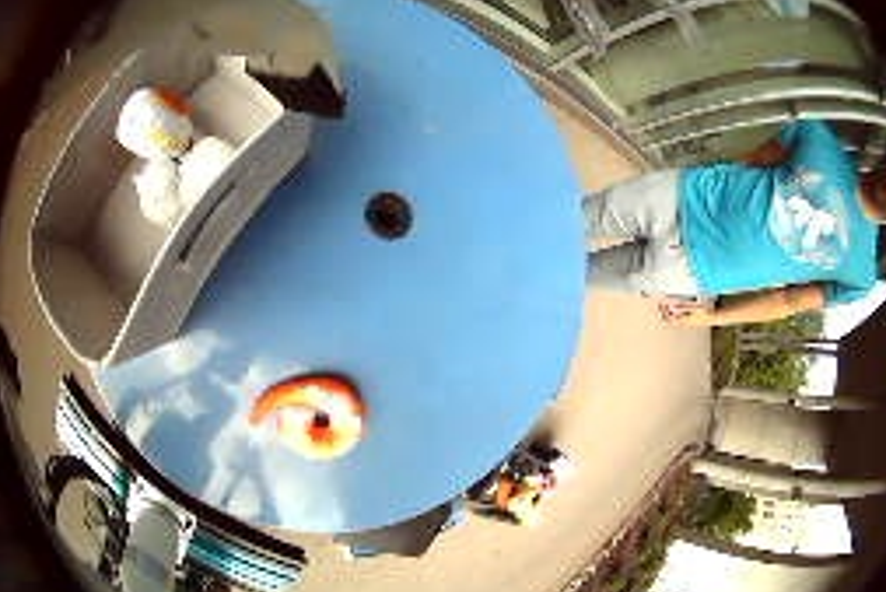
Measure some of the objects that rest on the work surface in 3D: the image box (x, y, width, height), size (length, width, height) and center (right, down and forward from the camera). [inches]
1. orange shrimp toy: [249, 375, 115, 84]; [5.3, 4.8, 1.8]; [-7.0, 5.9, 12.5] in

